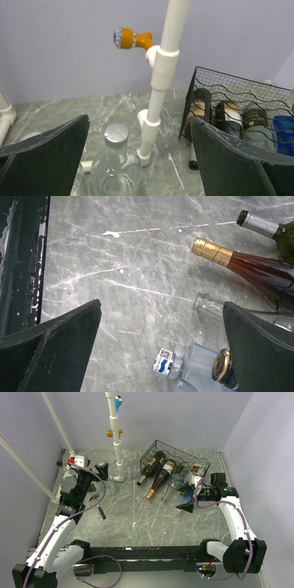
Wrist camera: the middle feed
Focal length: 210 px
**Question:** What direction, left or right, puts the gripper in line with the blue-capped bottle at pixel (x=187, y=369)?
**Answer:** right

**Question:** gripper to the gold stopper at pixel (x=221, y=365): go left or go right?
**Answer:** right

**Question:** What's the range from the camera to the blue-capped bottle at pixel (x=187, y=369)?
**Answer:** around 24.4 cm

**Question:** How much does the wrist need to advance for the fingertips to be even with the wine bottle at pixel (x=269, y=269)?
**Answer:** around 14.0 cm

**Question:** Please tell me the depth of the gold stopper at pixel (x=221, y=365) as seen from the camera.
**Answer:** around 17.1 cm

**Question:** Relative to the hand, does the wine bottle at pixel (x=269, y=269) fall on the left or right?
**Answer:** right

